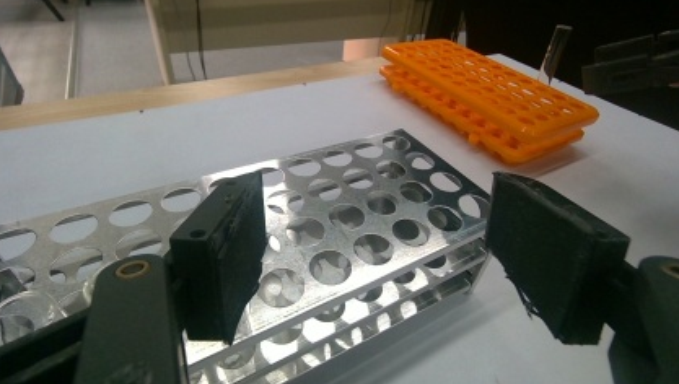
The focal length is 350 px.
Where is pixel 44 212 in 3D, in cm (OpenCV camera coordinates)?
(-22.0, 1.5, 26.2)

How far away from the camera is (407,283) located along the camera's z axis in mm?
189

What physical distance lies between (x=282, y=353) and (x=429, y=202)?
106mm

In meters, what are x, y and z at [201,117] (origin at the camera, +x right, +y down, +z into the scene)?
(-0.150, -0.080, 0.383)

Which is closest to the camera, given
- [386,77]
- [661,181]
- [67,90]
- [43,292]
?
[43,292]

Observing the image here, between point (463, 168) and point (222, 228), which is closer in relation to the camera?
point (222, 228)

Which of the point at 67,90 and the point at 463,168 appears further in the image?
the point at 67,90

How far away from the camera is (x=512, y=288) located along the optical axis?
0.245 meters

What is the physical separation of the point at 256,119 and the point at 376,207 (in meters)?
0.243

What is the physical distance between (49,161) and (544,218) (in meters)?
0.377

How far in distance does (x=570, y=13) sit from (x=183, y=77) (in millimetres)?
1445

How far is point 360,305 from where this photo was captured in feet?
0.579

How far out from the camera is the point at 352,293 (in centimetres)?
15.0

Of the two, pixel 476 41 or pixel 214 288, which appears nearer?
pixel 214 288

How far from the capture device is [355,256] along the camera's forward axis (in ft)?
0.530

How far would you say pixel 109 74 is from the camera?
6.567ft

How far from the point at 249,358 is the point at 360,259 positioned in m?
0.064

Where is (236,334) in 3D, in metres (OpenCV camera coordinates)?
(-0.038, 0.052, 0.130)

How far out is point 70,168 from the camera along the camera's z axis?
0.302m

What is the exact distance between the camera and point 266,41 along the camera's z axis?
4.888 feet

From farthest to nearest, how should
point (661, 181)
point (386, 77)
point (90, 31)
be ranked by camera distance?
point (90, 31) → point (386, 77) → point (661, 181)

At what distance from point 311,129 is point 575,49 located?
3.394 ft

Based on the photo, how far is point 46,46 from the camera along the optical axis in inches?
87.43
